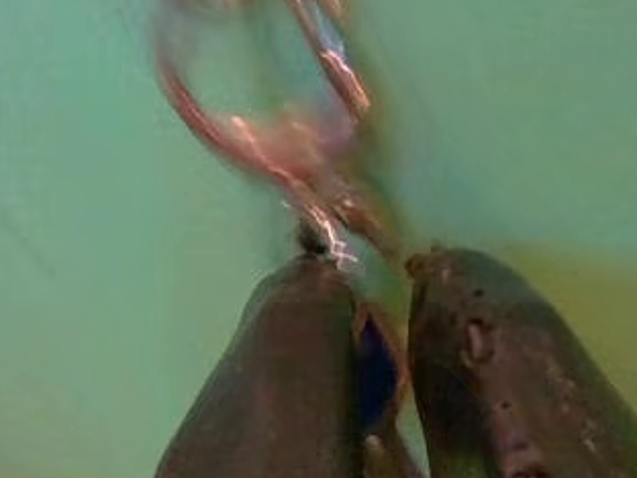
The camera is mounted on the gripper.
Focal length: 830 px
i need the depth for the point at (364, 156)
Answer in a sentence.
The point at (364, 156) appears at a camera distance of 10.0 cm.
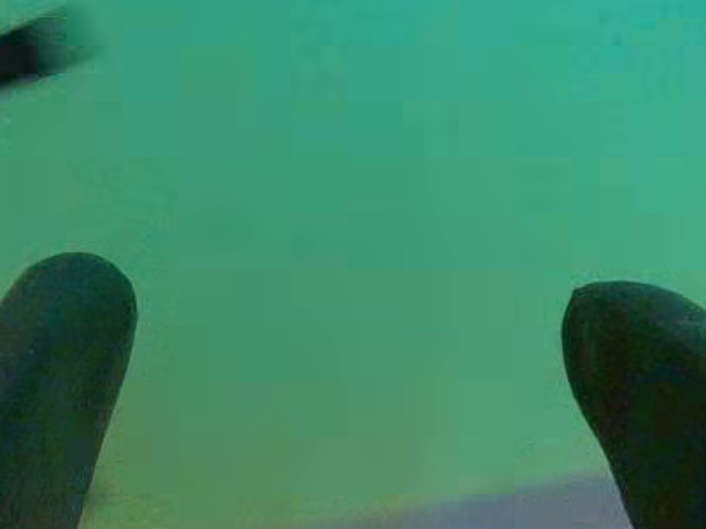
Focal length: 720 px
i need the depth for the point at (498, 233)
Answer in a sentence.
The point at (498, 233) appears at a camera distance of 22.1 cm.
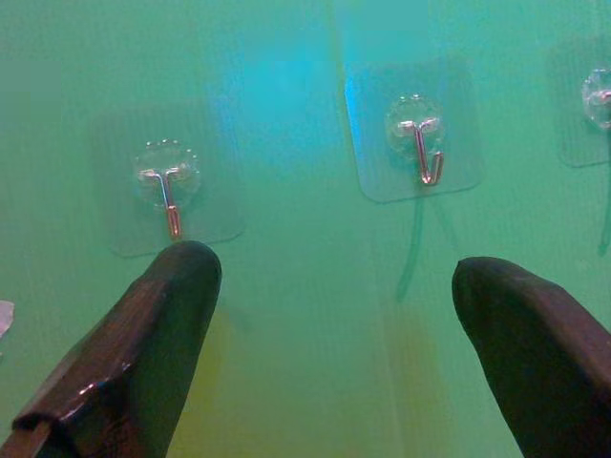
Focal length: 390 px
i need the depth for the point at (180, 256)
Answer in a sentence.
The point at (180, 256) appears at a camera distance of 8.8 cm.
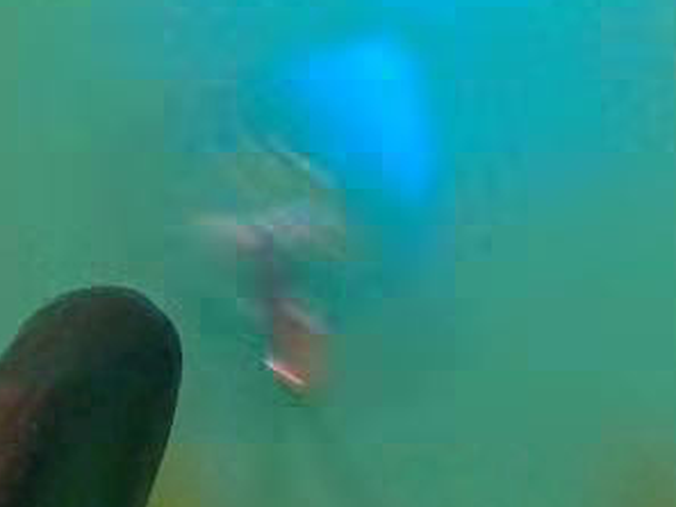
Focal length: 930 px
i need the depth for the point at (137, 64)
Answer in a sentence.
The point at (137, 64) appears at a camera distance of 16.2 cm.
